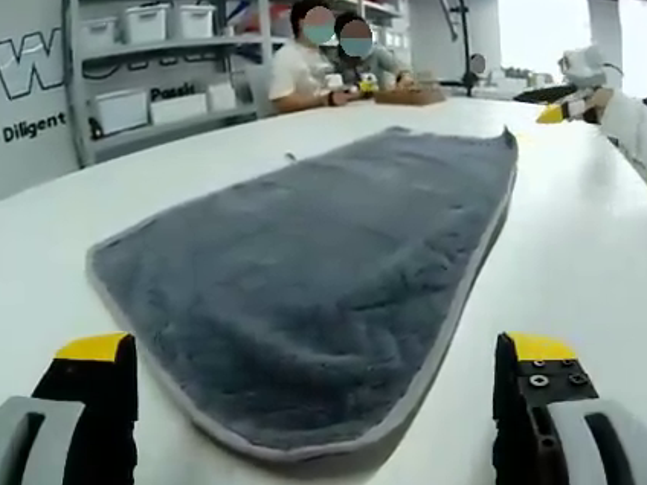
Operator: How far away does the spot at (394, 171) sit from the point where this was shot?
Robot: 44.1 centimetres
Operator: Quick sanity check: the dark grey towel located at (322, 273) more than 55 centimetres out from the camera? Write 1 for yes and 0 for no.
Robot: 0
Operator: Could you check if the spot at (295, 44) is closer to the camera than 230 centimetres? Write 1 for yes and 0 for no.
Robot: 1
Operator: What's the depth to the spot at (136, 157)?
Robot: 72.5 centimetres
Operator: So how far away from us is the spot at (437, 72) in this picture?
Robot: 545.6 centimetres
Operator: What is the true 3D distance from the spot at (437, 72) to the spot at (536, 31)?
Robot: 231.2 centimetres
